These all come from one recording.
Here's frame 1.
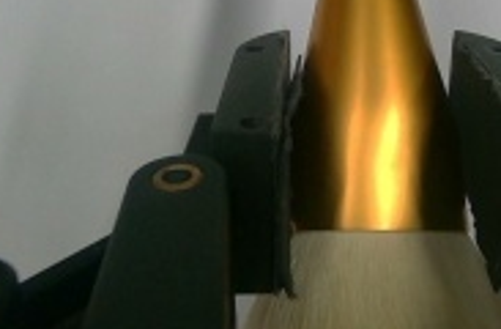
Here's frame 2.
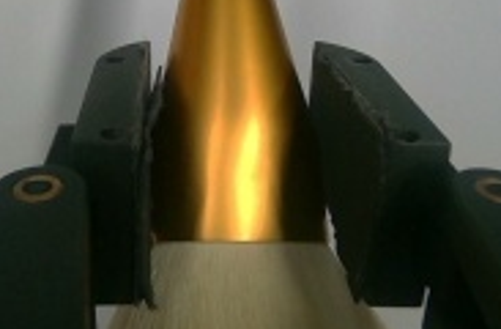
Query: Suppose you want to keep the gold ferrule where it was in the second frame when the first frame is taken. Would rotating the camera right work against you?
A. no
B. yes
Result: A. no
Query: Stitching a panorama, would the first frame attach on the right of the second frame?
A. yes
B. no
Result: B. no
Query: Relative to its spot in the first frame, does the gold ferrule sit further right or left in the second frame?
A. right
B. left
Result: B. left
